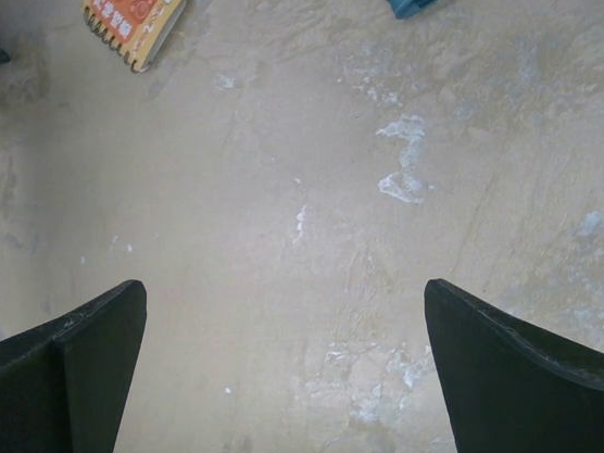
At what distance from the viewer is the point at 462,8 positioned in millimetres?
305

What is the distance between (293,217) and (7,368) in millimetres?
294

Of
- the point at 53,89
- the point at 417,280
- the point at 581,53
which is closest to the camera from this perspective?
the point at 581,53

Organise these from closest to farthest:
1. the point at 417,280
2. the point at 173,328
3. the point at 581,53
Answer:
the point at 581,53 < the point at 417,280 < the point at 173,328

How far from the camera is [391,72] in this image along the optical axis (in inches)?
12.87

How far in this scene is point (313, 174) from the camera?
0.356 metres

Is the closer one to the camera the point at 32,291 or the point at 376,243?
the point at 376,243

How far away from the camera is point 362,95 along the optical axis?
337mm

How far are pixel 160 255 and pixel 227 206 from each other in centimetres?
8.9

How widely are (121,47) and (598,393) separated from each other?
0.456 meters

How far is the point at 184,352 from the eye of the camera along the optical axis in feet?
1.384

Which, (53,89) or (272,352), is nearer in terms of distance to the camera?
(272,352)

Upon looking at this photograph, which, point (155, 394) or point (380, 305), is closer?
point (380, 305)

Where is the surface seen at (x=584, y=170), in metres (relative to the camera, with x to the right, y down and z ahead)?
(0.163, -0.032, 0.275)

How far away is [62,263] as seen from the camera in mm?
497

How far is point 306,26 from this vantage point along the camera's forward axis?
13.99 inches

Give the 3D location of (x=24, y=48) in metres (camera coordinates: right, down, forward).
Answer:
(-0.308, -0.197, 0.515)

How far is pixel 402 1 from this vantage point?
30.7 centimetres

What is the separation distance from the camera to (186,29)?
40.8 centimetres

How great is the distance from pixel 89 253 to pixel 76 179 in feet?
0.255

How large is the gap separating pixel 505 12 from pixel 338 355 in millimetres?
254

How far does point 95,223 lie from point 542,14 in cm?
41.6

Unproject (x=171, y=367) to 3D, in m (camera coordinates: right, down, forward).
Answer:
(-0.121, 0.131, 0.429)
